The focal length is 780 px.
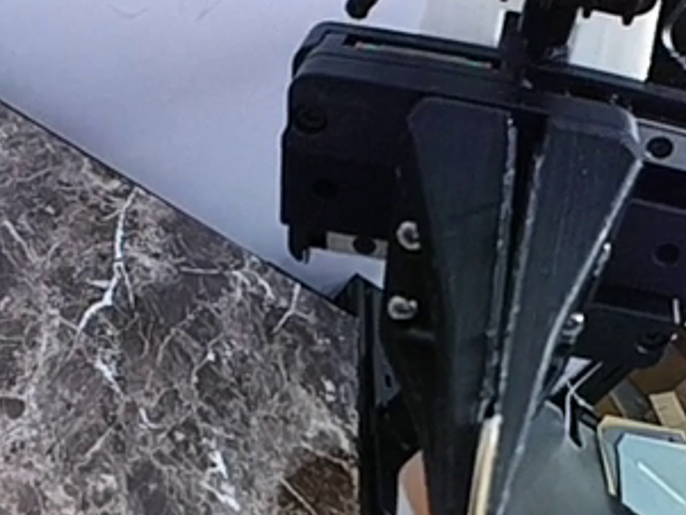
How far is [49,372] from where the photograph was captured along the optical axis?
0.442 m

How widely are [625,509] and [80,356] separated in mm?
592

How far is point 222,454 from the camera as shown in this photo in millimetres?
479

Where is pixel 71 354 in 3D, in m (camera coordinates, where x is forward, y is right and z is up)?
(0.465, -0.169, -0.055)

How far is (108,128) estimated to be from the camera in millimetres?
706

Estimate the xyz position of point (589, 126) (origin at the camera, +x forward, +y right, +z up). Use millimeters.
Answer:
(147, 47, 26)

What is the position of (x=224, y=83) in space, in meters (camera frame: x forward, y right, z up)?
(0.686, -0.107, 0.156)

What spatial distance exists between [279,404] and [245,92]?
0.949ft

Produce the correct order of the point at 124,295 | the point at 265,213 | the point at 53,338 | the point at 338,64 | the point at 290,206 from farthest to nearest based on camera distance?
the point at 265,213 > the point at 124,295 > the point at 53,338 > the point at 290,206 > the point at 338,64

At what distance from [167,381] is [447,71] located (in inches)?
15.21

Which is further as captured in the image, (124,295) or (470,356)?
(124,295)

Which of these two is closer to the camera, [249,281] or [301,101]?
[301,101]

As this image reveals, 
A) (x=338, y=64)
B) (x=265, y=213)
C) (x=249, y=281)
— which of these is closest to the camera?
(x=338, y=64)

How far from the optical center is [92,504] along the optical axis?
0.388 m

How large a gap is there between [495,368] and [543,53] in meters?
0.075

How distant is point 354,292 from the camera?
0.773 meters

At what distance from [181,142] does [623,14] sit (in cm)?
62.2

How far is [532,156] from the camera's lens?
15.1 centimetres

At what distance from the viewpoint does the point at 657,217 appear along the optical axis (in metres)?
0.167

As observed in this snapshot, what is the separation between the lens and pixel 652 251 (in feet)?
0.567

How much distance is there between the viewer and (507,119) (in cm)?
14.7

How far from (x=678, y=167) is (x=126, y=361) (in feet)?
1.304

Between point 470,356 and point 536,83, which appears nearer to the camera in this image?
point 470,356
